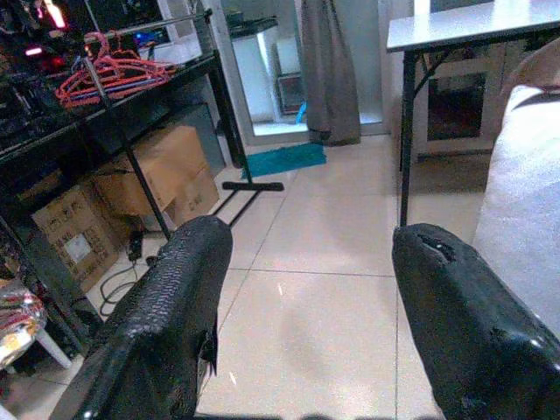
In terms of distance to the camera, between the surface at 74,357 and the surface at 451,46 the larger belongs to the surface at 74,357.
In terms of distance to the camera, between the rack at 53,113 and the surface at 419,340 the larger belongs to the rack at 53,113.
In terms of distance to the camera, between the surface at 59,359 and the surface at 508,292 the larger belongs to the surface at 59,359.
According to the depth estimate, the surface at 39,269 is 972mm from the camera.
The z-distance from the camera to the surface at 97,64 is 1048mm.
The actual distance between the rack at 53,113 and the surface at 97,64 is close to 233mm.
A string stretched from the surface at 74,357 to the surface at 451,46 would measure 1446mm.
